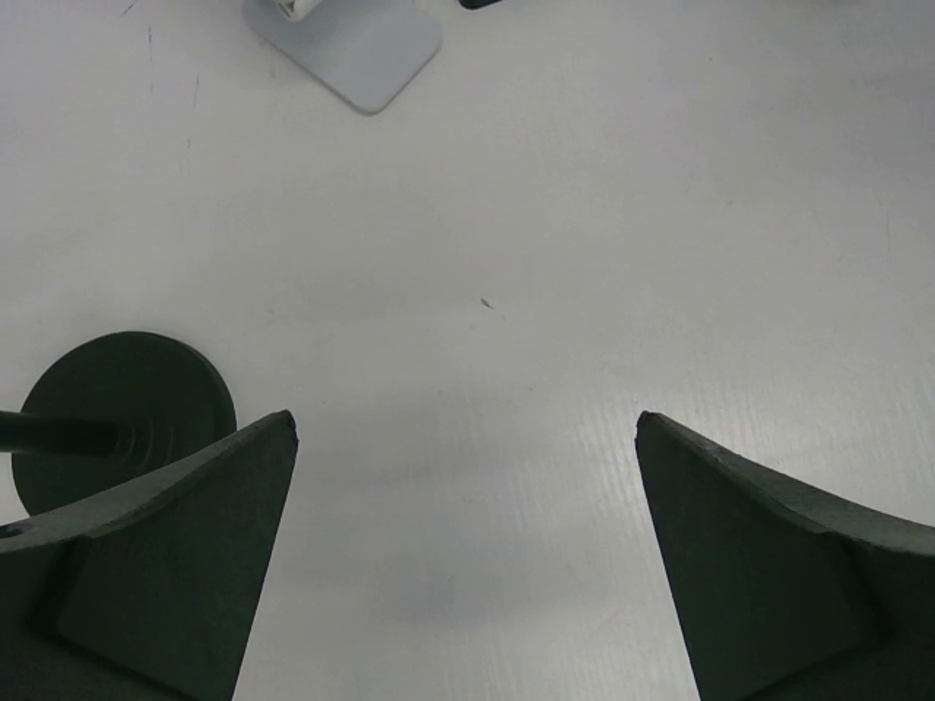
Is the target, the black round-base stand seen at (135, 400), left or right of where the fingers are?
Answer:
left
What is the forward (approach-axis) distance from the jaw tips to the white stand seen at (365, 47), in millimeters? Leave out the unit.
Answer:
256
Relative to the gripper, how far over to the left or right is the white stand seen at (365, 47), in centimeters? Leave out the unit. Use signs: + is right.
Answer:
-5.8
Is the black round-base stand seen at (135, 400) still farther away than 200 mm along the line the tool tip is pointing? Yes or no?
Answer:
No
